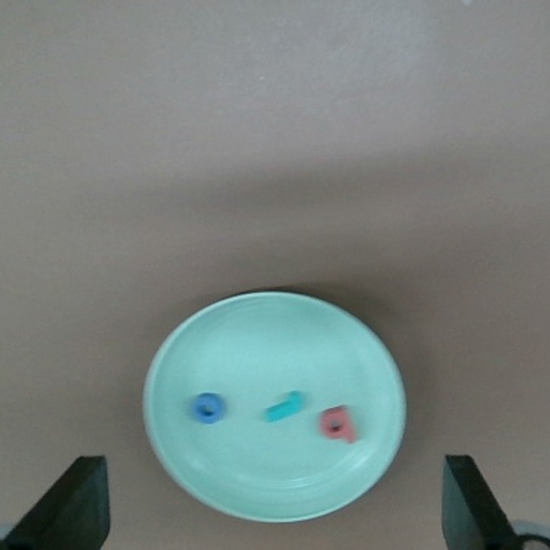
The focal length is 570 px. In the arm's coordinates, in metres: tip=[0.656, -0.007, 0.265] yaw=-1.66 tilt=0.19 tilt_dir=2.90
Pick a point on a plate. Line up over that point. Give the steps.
Plate: at (274, 401)
Spot straight below the gripper: (309, 236)
Error right in the image: about -0.030 m
Error up in the image: about -0.134 m
Image right, in the arm's axes = (cos(yaw), sin(yaw)) = (cos(-1.66), sin(-1.66)) = (-0.089, -0.996)
Image up, in the arm's axes = (-sin(yaw), cos(yaw)) = (0.996, -0.089)
Move = error right * image right + error up * image up = -0.030 * (-0.089, -0.996) + (-0.134) * (0.996, -0.089) = (-0.131, 0.042) m
Target = tip + move = (0.656, -0.007) + (-0.131, 0.042) = (0.525, 0.035) m
Distance to move = sqrt((-0.131)^2 + 0.042^2) = 0.138 m
Lined up before moving (within 0.02 m)? 0.138 >= 0.02, so no
